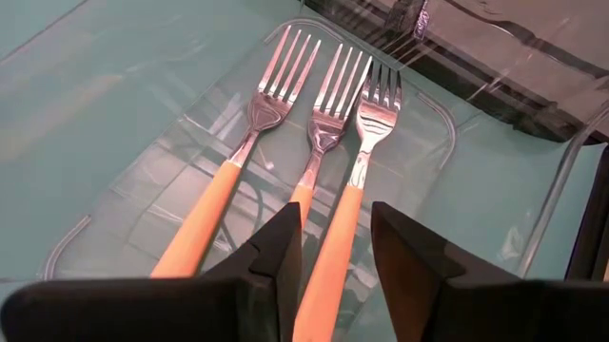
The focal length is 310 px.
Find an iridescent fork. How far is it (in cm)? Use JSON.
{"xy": [326, 123], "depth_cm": 18.0}
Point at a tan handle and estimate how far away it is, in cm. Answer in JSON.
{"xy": [181, 259], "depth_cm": 14.2}
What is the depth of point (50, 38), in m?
0.19
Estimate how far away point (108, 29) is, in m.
0.19
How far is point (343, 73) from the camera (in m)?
0.19
